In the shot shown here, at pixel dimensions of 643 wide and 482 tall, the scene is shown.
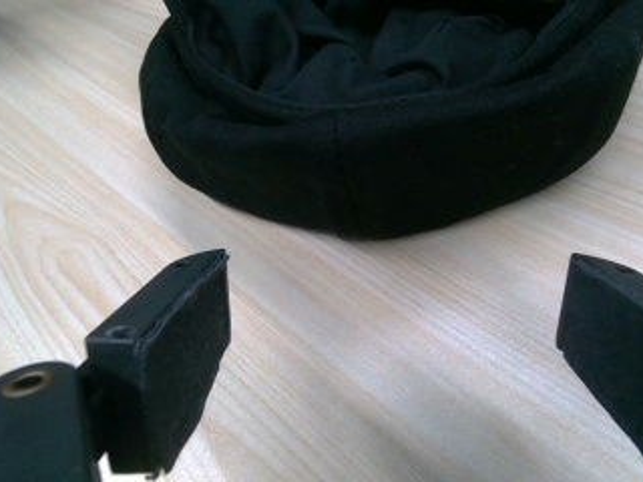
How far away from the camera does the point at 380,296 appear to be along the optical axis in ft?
0.485

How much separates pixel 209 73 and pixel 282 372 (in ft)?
0.358

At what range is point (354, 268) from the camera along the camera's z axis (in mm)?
157

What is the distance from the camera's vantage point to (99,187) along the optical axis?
21.1 centimetres

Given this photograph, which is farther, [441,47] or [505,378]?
[441,47]

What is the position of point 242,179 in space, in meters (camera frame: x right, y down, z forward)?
(-0.028, -0.022, 0.159)

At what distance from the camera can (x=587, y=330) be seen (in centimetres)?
8.3

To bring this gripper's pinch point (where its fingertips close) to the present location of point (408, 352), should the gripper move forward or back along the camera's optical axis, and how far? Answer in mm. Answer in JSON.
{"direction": "forward", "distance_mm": 23}

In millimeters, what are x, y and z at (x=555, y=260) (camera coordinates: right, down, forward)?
(80, 7, 143)

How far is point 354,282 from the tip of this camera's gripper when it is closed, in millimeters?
43

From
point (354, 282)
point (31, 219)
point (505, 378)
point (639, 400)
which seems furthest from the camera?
point (31, 219)

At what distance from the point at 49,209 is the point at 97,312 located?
0.233 ft

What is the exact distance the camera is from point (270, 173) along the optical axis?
0.149 m

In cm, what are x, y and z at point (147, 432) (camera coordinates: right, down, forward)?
(-2.5, 2.8, 6.6)

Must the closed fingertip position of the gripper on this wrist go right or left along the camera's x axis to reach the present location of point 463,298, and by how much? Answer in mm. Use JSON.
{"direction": "right", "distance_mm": 30}

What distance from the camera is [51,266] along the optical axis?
0.615ft

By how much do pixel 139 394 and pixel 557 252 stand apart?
0.444 ft

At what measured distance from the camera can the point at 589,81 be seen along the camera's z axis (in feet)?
0.421

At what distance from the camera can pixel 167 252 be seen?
0.587 ft

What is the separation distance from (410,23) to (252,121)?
10.3cm

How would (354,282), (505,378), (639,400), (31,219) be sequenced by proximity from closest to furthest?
(639,400) → (505,378) → (354,282) → (31,219)

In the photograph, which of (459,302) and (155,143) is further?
(155,143)

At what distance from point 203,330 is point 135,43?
270mm

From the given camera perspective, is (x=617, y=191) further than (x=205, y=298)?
Yes

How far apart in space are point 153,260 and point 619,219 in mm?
176

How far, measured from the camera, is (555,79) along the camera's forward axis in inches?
5.02

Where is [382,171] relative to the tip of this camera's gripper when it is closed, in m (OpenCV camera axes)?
(0.003, -0.028, 0.026)
